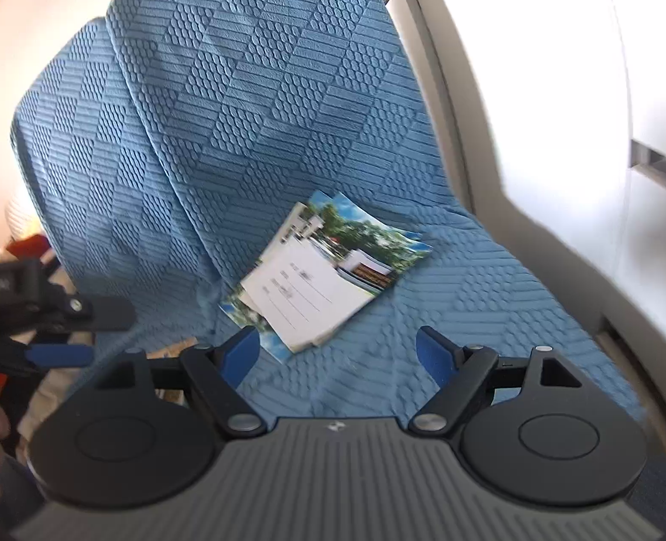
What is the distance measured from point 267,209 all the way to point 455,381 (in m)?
0.383

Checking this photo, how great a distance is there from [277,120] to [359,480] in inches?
15.50

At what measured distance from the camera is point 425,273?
12.50 inches

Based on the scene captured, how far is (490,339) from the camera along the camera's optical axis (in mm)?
227

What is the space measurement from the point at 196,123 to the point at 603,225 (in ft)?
1.526

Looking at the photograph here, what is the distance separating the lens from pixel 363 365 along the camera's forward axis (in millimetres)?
264

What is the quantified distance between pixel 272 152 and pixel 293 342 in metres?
0.237

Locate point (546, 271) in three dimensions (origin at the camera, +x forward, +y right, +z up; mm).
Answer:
(339, 272, -3)

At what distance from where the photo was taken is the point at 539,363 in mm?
73

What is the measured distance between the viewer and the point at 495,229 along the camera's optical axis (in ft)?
1.477

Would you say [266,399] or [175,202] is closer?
[266,399]

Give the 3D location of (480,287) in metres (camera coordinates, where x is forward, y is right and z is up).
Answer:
(0.273, 0.137, -0.016)

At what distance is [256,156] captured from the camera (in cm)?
38.2

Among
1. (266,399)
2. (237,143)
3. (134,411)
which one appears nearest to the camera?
(134,411)

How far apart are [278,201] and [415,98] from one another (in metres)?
0.223

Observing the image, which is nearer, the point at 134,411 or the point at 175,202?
the point at 134,411

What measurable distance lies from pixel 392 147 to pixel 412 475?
0.377 metres

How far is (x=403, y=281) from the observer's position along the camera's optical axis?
32.0cm

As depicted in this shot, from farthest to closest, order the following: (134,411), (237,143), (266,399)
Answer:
(237,143)
(266,399)
(134,411)

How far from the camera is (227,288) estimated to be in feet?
1.453

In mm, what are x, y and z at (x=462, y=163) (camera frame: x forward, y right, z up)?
(468, 212, 174)

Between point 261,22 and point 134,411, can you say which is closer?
point 134,411

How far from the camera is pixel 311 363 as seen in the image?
0.286 meters
